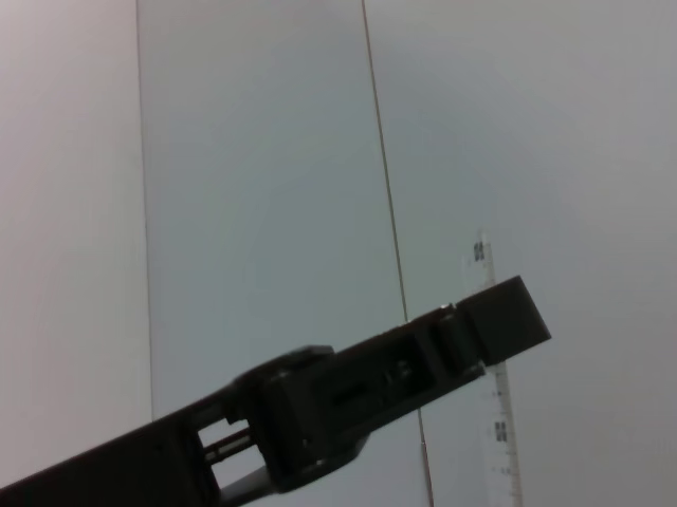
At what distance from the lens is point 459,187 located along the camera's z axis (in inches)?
20.81

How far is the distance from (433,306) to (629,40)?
24.4 cm

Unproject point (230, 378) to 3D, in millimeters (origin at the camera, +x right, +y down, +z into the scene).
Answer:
(-126, 135, 701)

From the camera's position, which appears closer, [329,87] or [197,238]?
[329,87]

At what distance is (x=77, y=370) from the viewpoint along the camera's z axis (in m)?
0.730

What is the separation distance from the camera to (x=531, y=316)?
0.394ft

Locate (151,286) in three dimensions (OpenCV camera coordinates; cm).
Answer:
(-24.8, 4.1, 82.2)

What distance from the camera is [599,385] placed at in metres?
0.439

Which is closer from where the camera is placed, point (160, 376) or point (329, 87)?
point (329, 87)

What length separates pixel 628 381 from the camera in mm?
427

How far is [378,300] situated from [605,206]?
0.210m

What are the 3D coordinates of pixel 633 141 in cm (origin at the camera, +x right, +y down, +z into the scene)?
(19.6, -7.8, 44.1)

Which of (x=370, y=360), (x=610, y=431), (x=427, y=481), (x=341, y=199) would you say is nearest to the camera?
(x=370, y=360)

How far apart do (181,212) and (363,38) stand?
322 mm

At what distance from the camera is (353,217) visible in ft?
1.981

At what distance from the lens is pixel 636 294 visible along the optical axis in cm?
42.9

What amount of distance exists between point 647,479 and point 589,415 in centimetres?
5.1

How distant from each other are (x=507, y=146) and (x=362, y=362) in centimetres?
42.7

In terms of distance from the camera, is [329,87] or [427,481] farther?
[329,87]

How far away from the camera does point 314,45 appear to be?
26.29 inches

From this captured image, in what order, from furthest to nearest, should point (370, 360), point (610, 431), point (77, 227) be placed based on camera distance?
point (77, 227) > point (610, 431) > point (370, 360)

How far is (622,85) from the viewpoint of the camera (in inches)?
17.74

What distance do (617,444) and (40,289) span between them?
1.963ft
